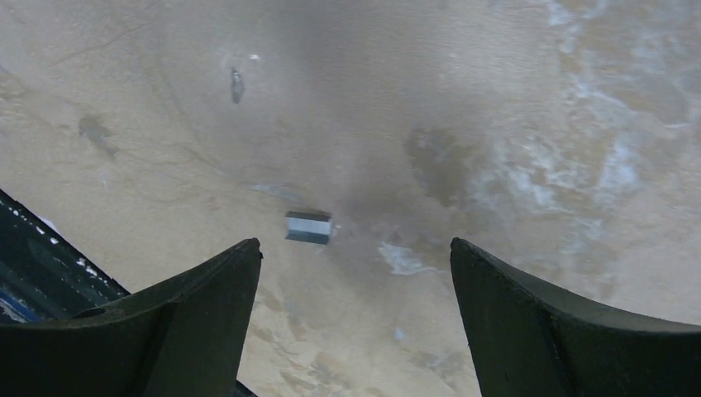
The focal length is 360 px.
Measured point to point, the table @ <495, 98> and the surface at <657, 201> are 8.5 cm apart.
Between the staples @ <308, 227> and the surface at <501, 137>, the more distant from the lens is the staples @ <308, 227>.
The distance between the lens and the table @ <495, 98> is 14.5 cm.
Out of the surface at <544, 361> and the surface at <515, 176>, closest to the camera is the surface at <544, 361>.
From where the picture was taken, the surface at <657, 201> is about 15.3 cm away.
The depth of the surface at <21, 66> is 16.4 cm.
The surface at <469, 148> is at a depth of 15.4 cm.
